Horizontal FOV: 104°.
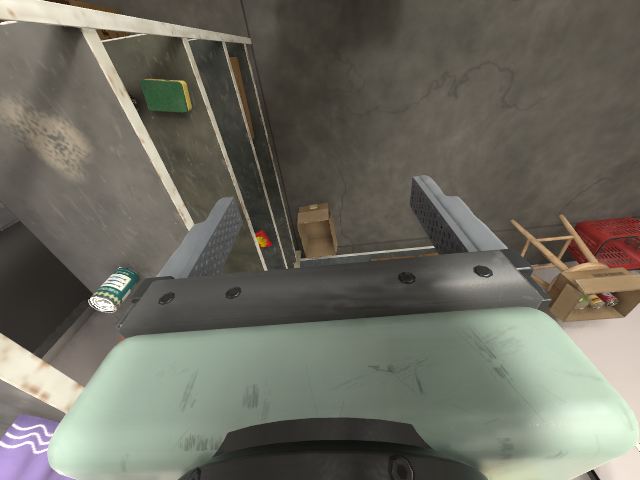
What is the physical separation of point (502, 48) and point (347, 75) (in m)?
0.70

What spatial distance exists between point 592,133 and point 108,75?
205.4cm

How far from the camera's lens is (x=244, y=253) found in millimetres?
937

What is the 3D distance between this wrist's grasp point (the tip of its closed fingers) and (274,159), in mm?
1368

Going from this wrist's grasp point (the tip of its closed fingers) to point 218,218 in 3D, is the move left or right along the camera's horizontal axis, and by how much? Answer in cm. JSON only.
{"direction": "left", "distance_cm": 5.8}

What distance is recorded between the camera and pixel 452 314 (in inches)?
2.36

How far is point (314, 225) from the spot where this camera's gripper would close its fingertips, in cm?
154.0

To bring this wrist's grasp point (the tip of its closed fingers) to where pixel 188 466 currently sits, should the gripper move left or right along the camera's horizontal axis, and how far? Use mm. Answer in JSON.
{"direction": "left", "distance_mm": 26}

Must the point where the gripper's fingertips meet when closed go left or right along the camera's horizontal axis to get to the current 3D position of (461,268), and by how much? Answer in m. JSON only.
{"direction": "right", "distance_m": 0.038}

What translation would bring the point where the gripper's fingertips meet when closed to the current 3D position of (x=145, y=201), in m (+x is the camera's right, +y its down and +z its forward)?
(-0.330, -0.047, 0.311)

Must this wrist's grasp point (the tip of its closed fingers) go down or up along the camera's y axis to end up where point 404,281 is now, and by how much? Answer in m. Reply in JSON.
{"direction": "down", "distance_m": 0.037}

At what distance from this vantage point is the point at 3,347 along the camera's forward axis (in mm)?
219

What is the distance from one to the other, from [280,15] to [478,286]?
4.600 feet

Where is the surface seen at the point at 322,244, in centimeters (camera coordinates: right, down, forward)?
(1.7, 3.0, 170.1)

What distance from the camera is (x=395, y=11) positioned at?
3.464 ft

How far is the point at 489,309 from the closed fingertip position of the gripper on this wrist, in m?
0.12

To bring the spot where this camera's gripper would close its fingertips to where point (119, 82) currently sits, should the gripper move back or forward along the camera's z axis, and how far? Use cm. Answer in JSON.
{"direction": "forward", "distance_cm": 21.2}

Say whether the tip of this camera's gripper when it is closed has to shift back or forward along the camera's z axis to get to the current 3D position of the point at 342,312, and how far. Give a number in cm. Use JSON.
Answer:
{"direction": "back", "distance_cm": 9.8}

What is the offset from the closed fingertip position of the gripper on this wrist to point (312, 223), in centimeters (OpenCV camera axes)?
(-5.2, -8.6, 152.8)

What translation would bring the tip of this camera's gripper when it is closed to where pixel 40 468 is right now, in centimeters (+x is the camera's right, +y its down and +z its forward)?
(-28.8, 26.0, 9.6)
